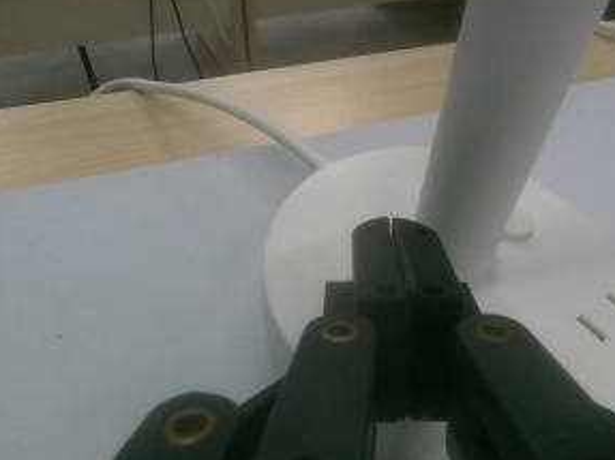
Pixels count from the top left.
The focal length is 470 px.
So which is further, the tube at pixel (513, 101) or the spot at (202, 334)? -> the spot at (202, 334)
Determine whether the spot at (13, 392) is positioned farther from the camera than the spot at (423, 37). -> no
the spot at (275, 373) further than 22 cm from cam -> no
